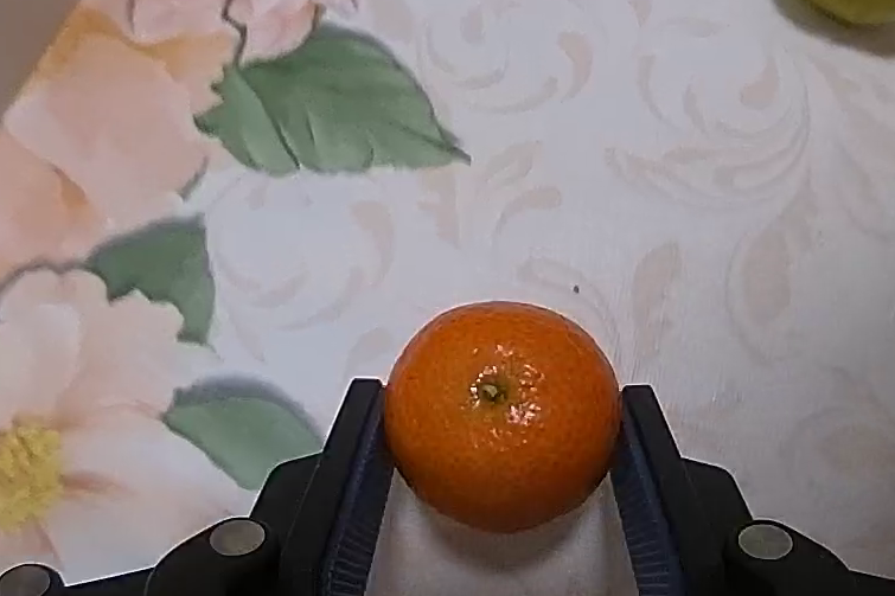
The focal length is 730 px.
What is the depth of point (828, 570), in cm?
6.8
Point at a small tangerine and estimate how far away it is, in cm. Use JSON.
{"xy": [502, 417], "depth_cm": 9.5}
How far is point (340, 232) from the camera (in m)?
0.163
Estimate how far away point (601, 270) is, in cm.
16.2
